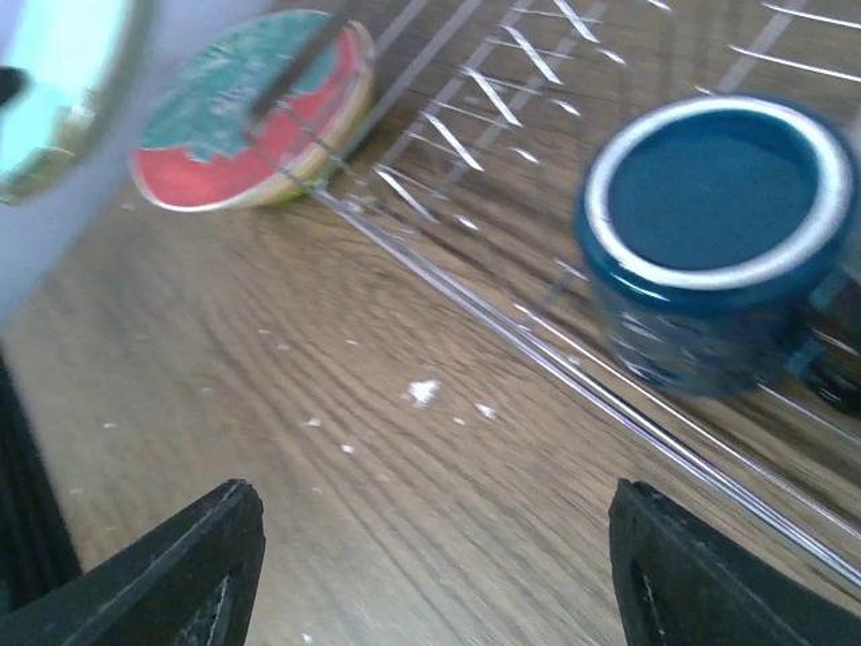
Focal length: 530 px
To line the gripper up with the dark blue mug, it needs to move three inches right.
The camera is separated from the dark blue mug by six inches.
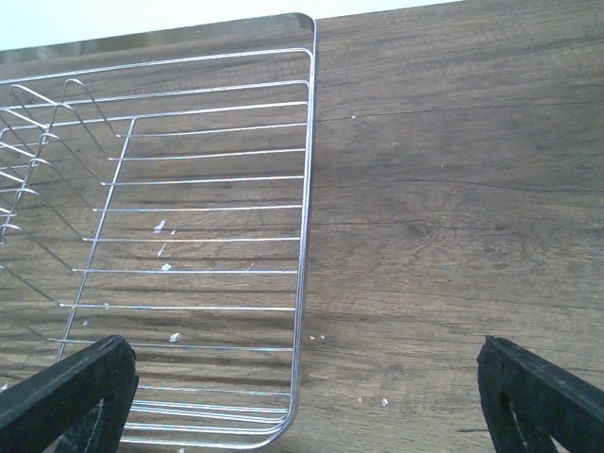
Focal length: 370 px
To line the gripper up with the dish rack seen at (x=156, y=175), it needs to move six inches left.
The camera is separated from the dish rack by fifteen inches.
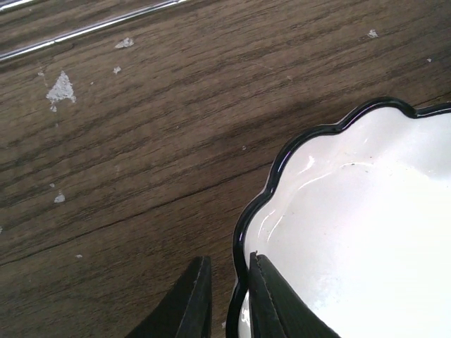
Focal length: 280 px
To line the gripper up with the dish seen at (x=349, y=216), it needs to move two inches right.
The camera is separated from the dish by five inches.
